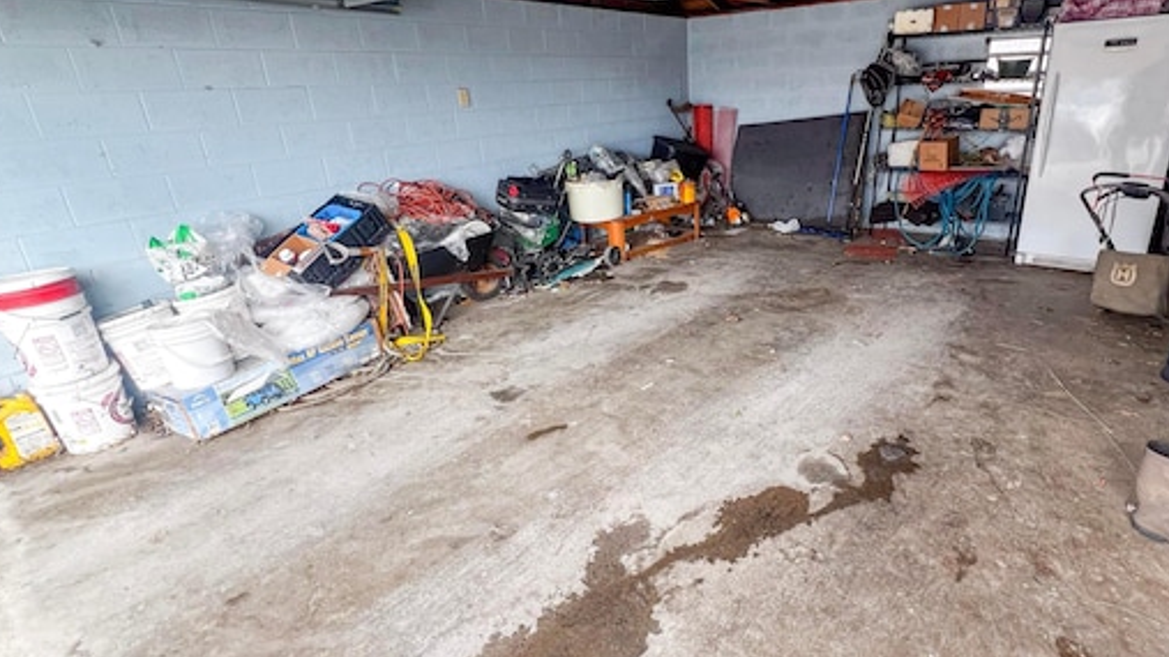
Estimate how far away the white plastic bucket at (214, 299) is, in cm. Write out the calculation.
Endpoints: (173, 302), (246, 300)
Physical span: about 35.8 cm
Span in pixels = sqrt((246 - 173)^2 + (302 - 300)^2) = 73 px
Focal length: about 590 px
Distance = focal length * physical span / span in pixels = 590 * 35.8 / 73 = 289.3 cm
